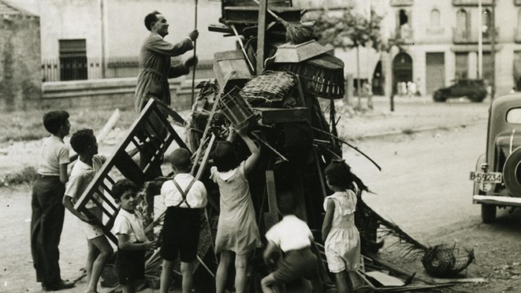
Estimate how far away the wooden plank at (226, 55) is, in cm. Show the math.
Endpoints: (213, 56), (243, 54)
Real size ≈ 33.9 cm
Apparent size = √((243 − 213)² + (56 − 54)²) = 30 px
Focal length ≈ 750 px
Depth = focal length × real size ÷ apparent size = 750 × 33.9 ÷ 30 = 847.5 cm
